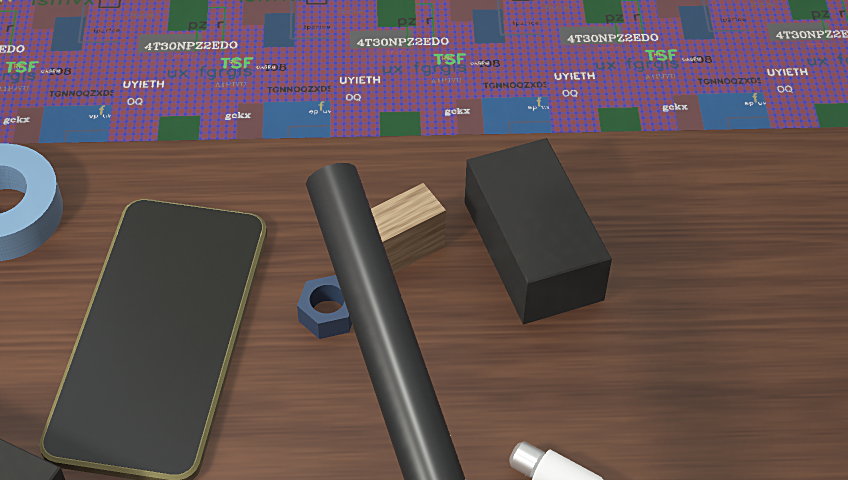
Distance (the phone located at (156, 343), the plug located at (547, 464)) (centimeters) ... 19.4
viewer distance to the nut located at (323, 320) (centimeters) ... 72.7
the box located at (536, 231) to the nut located at (323, 320) straight line (centimeters) ... 11.0
pixel (612, 107)/the phone located at (156, 343) farther from lens ... pixel (612, 107)
pixel (530, 128) to pixel (83, 426) dist (centimeters) ... 131.1
